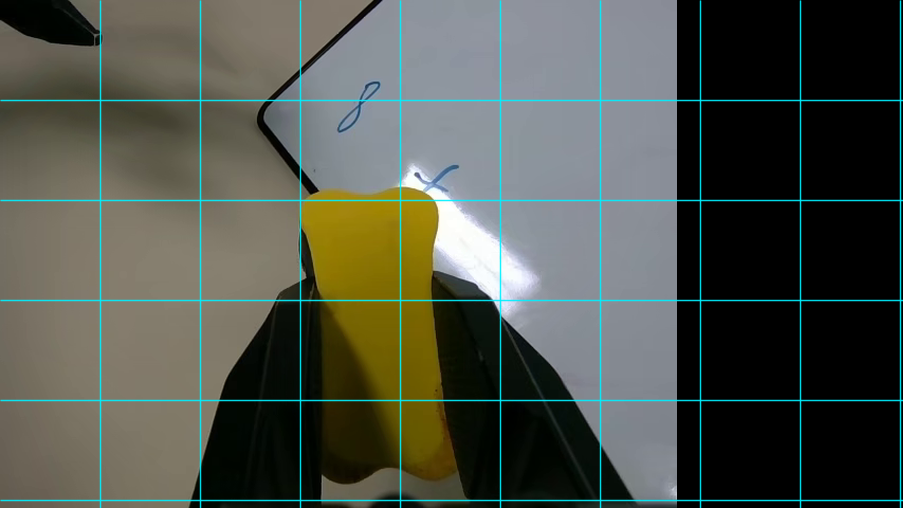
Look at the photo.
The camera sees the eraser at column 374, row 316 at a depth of 9.0 cm.
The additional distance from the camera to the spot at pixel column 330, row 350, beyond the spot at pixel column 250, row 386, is 2.3 cm.
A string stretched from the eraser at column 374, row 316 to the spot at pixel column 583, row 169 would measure 13.5 cm.
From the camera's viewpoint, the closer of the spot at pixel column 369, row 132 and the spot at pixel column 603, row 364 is the spot at pixel column 603, row 364.
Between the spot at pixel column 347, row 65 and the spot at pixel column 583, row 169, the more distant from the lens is the spot at pixel column 347, row 65.
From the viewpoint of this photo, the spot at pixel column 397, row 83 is 22.4 cm away.
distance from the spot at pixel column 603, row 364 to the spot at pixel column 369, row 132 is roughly 15.0 cm
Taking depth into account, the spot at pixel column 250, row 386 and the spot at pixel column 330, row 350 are 2.6 cm apart.
